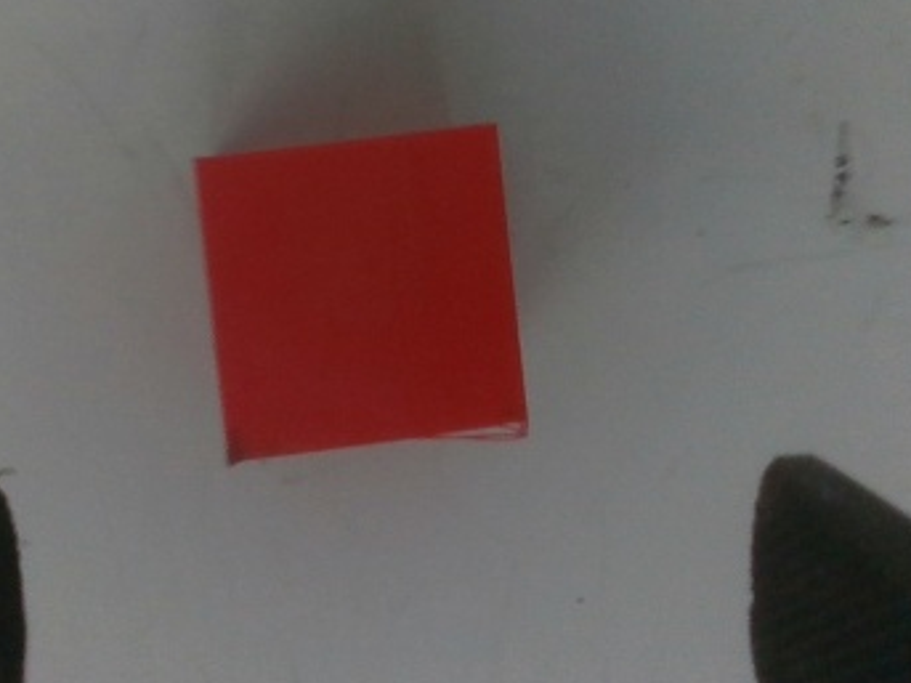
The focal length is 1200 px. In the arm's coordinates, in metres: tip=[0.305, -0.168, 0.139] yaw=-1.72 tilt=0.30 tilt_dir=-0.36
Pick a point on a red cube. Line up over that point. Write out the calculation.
Red cube: pixel (357, 291)
Going straight down, the gripper lands at: (358, 396)
Error right in the image ≈ 0.001 m
Error up in the image ≈ 0.016 m
Image right, in the arm's axes = (cos(yaw), sin(yaw)) = (cos(-1.72), sin(-1.72)) = (-0.149, -0.989)
Image up, in the arm's axes = (-sin(yaw), cos(yaw)) = (0.989, -0.149)
Move = error right × image right + error up × image up = 0.001 × (-0.149, -0.989) + 0.016 × (0.989, -0.149) = (0.016, -0.003) m
New position = tip + move = (0.305, -0.168) + (0.016, -0.003) = (0.321, -0.171) m
Distance to move = √(0.016² + (-0.003)²) = 0.016 m
Lined up already (within 0.02 m)? 0.016 < 0.02, so yes
